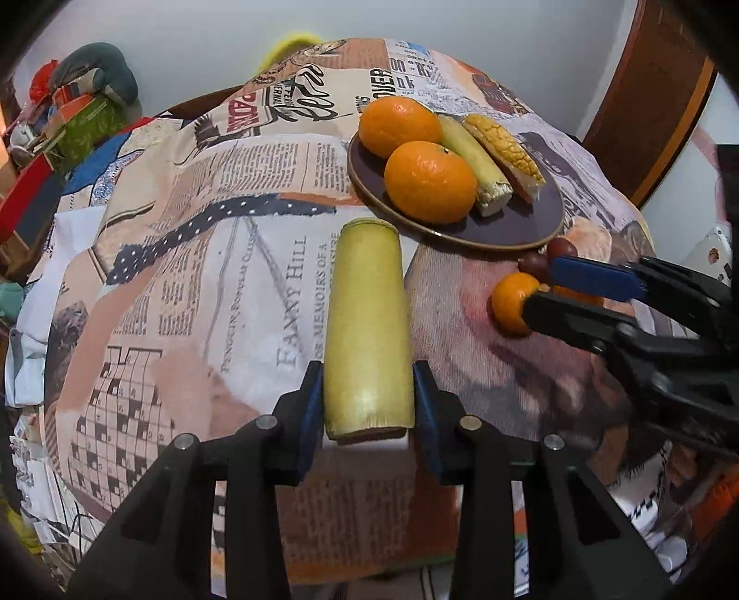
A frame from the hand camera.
distance between the surface at (434, 392) and the surface at (283, 260) (mm)	109
distance between the surface at (221, 330) and the surface at (267, 219) (mm)	77
distance between the surface at (356, 69) and the surface at (212, 201) (mm)	429
camera range gap the surface at (356, 69) over the surface at (231, 339) (mm)	273
the surface at (434, 392) distance from viewpoint (mm)	93
